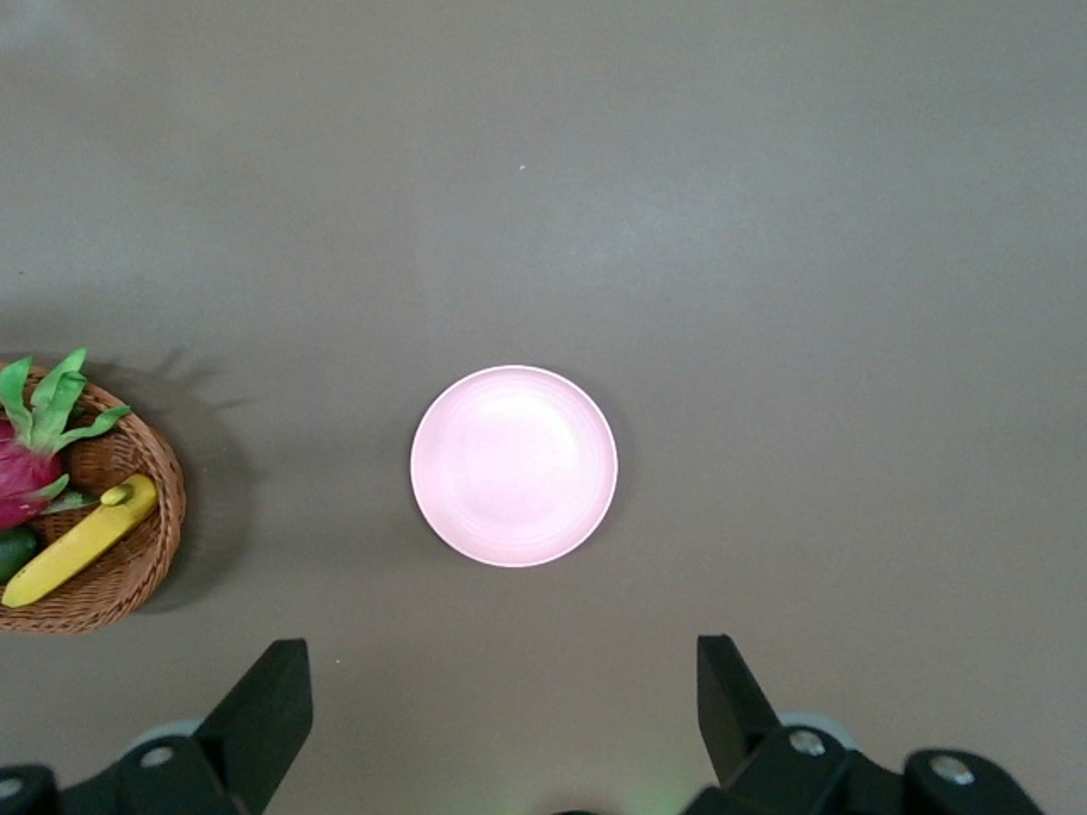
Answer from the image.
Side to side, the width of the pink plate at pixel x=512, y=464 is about 19.9 centimetres.
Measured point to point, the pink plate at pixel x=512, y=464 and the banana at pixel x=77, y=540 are 40.2 centimetres apart.
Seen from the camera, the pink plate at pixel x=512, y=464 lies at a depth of 64.4 centimetres.
